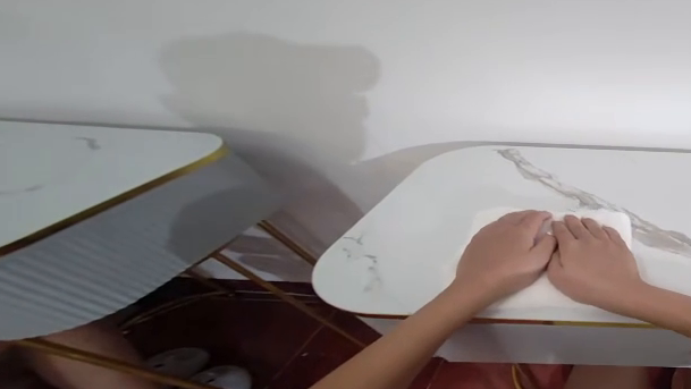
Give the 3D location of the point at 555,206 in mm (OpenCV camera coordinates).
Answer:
(209, 10, 448)

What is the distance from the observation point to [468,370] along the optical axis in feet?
3.887

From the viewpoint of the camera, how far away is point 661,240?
0.319 meters

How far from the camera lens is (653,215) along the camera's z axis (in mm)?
361

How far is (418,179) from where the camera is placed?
616mm

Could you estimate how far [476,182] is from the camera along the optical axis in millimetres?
557

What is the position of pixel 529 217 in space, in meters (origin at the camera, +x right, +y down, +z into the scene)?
(0.145, 0.024, 0.376)

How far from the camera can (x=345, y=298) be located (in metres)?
0.432

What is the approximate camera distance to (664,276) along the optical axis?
0.280 m

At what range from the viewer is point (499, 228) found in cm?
37.7

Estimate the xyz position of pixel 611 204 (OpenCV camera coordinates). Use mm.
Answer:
(271, 3, 411)

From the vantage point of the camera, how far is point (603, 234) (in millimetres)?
324
